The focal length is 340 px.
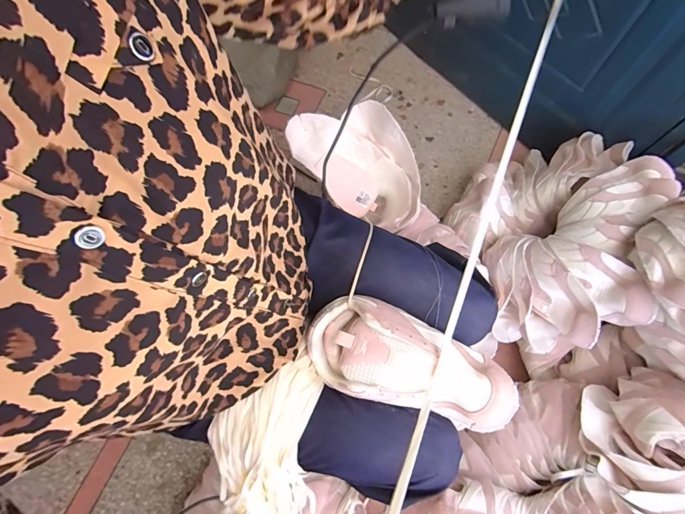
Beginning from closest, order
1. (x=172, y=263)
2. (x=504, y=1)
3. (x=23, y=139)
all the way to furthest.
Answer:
(x=23, y=139)
(x=172, y=263)
(x=504, y=1)

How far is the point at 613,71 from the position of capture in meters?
0.680

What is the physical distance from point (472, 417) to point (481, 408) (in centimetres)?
2.1

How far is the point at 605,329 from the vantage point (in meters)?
0.720

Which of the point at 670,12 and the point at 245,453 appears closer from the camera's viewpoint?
the point at 245,453

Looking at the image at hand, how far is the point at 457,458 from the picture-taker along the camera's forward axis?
425 millimetres

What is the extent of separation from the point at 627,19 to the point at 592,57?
0.266 feet

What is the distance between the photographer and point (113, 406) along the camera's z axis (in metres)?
0.208

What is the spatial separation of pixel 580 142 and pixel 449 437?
2.393ft

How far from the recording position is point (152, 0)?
175mm

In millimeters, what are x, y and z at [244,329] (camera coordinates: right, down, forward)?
(-97, 72, 339)

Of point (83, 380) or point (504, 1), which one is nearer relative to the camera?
point (83, 380)

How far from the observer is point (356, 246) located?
441 mm

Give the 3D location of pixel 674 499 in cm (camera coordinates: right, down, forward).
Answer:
(48.7, 35.5, 50.4)

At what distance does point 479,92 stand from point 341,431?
3.259ft

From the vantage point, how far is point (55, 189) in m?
0.151

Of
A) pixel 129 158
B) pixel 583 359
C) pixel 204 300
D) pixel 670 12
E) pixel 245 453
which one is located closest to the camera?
pixel 129 158

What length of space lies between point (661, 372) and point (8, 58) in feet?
2.990

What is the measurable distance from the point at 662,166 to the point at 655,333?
0.330 m

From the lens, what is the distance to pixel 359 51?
112.9cm

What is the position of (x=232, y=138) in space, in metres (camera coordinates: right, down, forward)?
(-0.075, -0.081, 0.234)

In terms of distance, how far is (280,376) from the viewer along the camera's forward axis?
392 mm

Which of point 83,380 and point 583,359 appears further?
point 583,359
